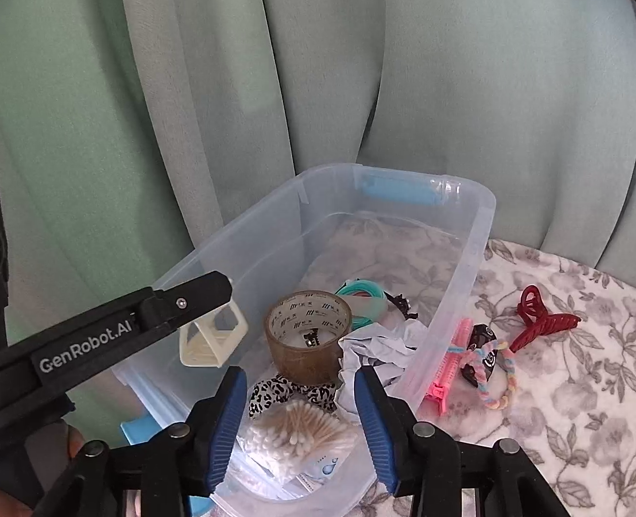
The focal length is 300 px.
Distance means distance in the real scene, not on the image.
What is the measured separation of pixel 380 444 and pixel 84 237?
1.183 ft

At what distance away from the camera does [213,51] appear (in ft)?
0.832

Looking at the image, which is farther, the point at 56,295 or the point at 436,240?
the point at 436,240

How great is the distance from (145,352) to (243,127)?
10.26 inches

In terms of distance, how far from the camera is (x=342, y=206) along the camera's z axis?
1.173ft

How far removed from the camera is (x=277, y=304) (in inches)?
12.01

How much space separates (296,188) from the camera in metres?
0.322

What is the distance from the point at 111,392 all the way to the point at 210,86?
35.3 cm

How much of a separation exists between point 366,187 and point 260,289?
0.537 feet

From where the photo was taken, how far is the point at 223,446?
0.242 feet

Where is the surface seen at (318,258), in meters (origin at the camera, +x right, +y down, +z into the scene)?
(0.001, 0.001, 0.407)

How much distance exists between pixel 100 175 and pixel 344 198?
287mm

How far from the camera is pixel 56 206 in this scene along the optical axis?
9.08 inches

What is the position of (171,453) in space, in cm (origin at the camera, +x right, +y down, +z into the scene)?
(-3.8, 5.0, 5.8)

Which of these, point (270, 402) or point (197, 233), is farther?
point (197, 233)

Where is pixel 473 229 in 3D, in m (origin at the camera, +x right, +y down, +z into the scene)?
(0.113, -0.023, 0.196)

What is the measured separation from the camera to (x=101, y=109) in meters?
0.226

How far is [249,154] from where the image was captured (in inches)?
13.34

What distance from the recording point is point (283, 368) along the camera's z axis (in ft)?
0.927

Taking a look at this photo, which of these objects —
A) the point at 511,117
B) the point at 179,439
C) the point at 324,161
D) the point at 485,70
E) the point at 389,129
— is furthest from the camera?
the point at 324,161

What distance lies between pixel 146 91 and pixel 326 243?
0.939 feet

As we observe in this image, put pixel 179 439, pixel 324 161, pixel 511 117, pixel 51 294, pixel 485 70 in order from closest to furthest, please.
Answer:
1. pixel 179 439
2. pixel 51 294
3. pixel 485 70
4. pixel 511 117
5. pixel 324 161

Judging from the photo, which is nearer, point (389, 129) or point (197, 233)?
point (197, 233)
